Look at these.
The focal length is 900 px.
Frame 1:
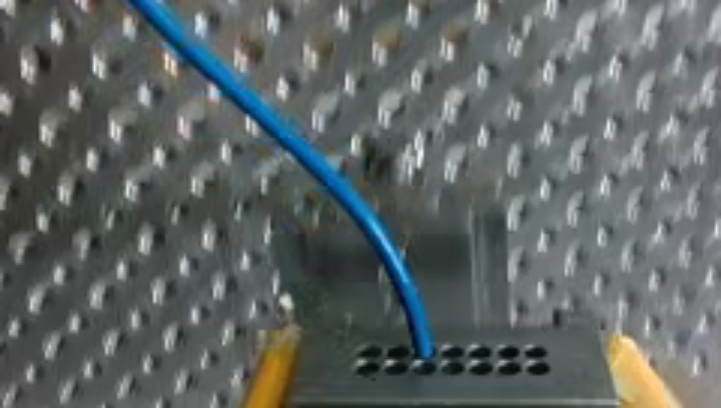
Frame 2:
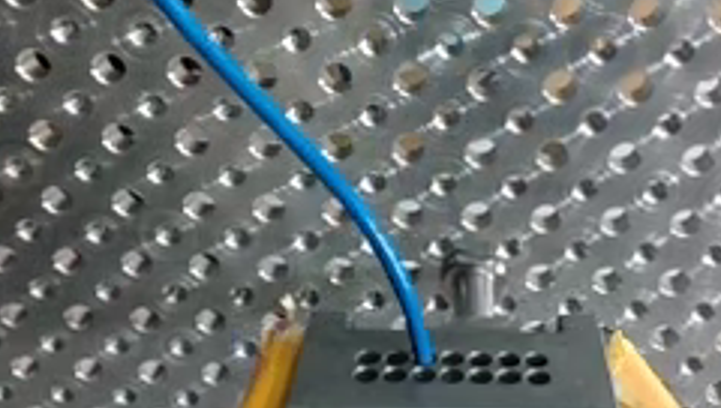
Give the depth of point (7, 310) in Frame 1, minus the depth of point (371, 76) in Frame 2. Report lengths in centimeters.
7.1
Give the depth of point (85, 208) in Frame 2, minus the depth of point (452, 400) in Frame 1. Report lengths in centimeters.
14.9
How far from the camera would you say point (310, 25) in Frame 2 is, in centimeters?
23.9
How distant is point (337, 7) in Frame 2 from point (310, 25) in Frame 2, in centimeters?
0.9
